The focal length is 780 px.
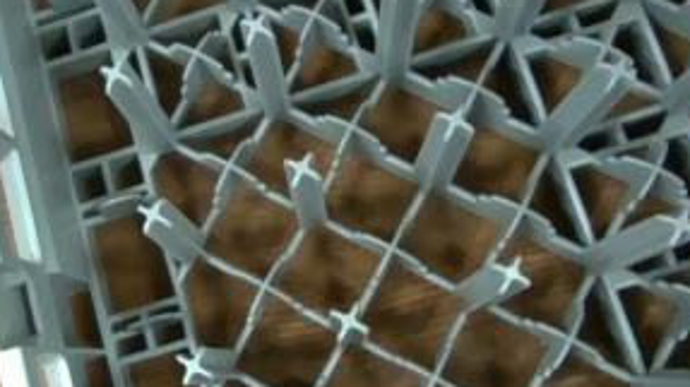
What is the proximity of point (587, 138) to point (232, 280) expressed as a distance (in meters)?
0.16

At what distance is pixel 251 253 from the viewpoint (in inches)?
13.41

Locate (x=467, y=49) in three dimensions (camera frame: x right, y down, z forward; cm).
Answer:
(5.1, -6.2, 35.2)

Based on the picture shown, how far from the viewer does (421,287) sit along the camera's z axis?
0.34 metres

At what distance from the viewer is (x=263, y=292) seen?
12.93 inches

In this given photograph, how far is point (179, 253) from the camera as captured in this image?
0.31 m

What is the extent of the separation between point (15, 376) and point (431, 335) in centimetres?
17.1

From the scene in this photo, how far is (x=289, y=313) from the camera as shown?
13.14 inches

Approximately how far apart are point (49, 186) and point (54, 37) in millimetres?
83

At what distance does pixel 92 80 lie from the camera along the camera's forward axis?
1.173 ft

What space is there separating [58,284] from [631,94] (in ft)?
0.82

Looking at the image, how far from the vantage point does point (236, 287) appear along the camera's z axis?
0.34 m

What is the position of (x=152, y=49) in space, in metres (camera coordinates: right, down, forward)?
(-0.088, -0.066, 0.350)

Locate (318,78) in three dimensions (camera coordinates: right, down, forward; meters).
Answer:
(-0.013, -0.051, 0.355)

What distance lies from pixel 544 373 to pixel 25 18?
27.3cm

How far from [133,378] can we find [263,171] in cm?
10.7

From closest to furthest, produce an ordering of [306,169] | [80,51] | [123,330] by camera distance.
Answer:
[306,169] → [123,330] → [80,51]

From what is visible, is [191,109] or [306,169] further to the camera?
[191,109]

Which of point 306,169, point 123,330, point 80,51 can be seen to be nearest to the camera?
point 306,169

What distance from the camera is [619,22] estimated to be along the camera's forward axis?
351mm

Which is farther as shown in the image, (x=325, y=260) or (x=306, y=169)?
(x=325, y=260)

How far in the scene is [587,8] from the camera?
0.35m

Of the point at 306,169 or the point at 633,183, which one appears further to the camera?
the point at 633,183
